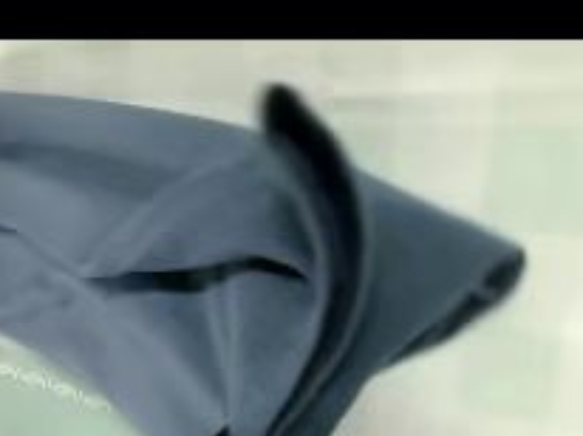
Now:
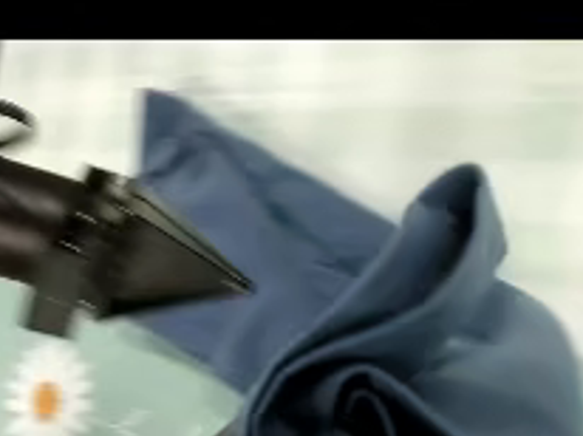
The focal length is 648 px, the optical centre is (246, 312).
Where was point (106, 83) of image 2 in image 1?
out of view
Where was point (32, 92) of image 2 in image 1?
out of view
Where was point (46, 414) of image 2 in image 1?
out of view
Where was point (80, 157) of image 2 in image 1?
out of view
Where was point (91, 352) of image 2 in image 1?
out of view
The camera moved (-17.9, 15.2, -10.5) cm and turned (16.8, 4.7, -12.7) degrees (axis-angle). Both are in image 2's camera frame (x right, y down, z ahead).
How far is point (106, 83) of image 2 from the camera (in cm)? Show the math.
Same point in image 1: out of view, so can't triangulate
Estimated depth ≈ 64.8 cm
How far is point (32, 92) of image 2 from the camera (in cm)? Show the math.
Same point in image 1: out of view, so can't triangulate
Estimated depth ≈ 71.4 cm
